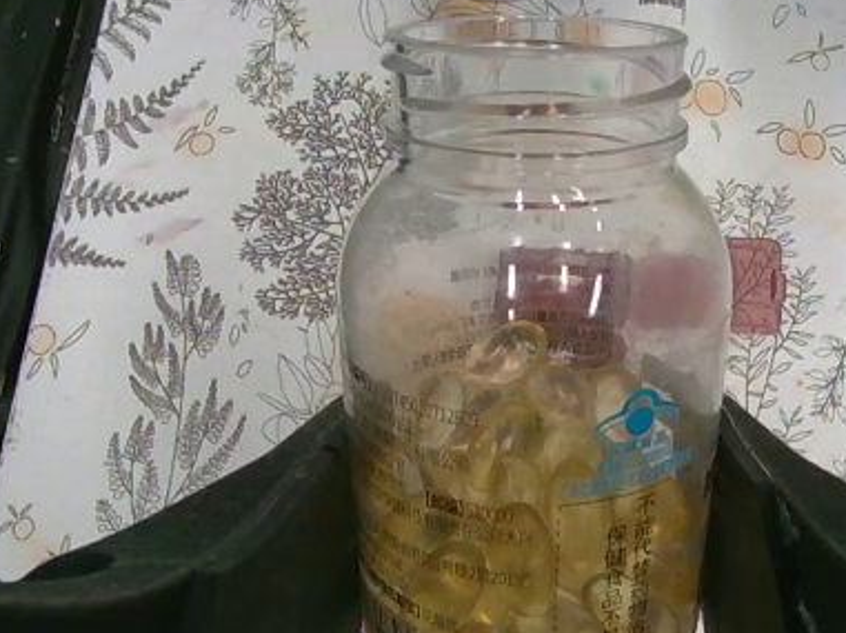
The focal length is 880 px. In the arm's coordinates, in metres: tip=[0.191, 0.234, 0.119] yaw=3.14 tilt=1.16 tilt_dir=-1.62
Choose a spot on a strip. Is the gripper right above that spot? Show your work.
Strip: pixel (756, 287)
Going straight down, the gripper lands at: (536, 406)
Gap right in the picture ≈ 0.067 m
Gap up in the picture ≈ 0.046 m
Picture right, in the arm's axes = (cos(yaw), sin(yaw)) = (cos(3.14), sin(3.14)) = (-1.000, 0.002)
Picture up, in the arm's axes = (-sin(yaw), cos(yaw)) = (-0.002, -1.000)
Move = gap right × picture right + gap up × picture up = 0.067 × (-1.000, 0.002) + 0.046 × (-0.002, -1.000) = (-0.067, -0.046) m
New position = tip + move = (0.191, 0.234) + (-0.067, -0.046) = (0.124, 0.188) m
Distance to move = √((-0.067)² + (-0.046)²) = 0.081 m
Lined up (within 0.02 m)? 0.081 ≥ 0.02, so no
